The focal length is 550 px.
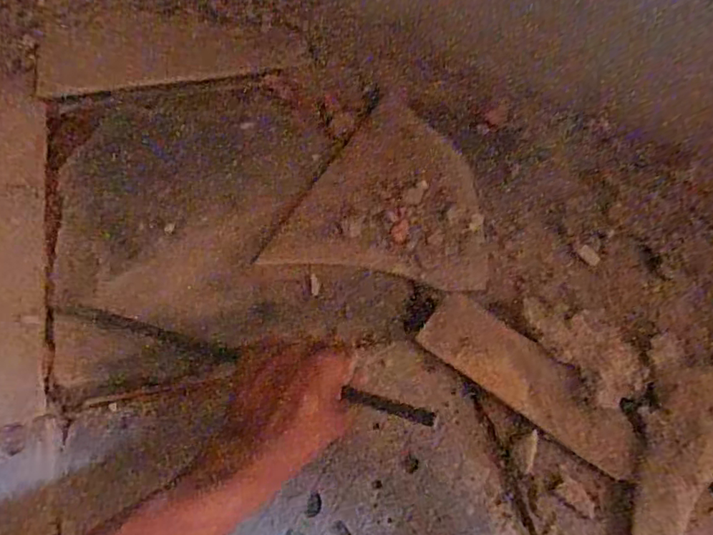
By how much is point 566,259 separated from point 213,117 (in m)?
0.455

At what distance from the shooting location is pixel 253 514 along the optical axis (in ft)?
1.554

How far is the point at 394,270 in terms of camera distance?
0.579 meters

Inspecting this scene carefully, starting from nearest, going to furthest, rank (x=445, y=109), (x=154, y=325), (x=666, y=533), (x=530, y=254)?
(x=666, y=533), (x=154, y=325), (x=530, y=254), (x=445, y=109)

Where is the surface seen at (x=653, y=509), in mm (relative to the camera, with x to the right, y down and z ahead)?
(254, 207, 469)

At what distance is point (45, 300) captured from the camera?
550mm

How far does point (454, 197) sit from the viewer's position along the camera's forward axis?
2.036 feet

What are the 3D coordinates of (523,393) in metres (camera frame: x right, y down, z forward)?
(0.159, 0.120, 0.524)

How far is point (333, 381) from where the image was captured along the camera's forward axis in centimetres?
53.0

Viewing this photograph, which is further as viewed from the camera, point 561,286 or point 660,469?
point 561,286

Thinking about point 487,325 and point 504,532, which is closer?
point 504,532

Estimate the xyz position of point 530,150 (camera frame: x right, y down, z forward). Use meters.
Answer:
(0.214, -0.143, 0.674)

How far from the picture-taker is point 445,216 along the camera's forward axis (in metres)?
0.611

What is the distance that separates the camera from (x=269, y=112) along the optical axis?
0.692 metres

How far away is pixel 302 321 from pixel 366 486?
168mm

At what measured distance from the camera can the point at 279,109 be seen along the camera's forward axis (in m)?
0.693

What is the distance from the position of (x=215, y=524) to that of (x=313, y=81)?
20.44 inches

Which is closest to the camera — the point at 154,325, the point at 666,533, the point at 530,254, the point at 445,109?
the point at 666,533

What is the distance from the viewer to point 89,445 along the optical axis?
493 millimetres

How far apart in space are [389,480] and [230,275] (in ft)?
0.844

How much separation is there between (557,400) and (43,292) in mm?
515

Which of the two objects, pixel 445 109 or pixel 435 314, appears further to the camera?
pixel 445 109

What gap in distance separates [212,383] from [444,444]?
0.225m
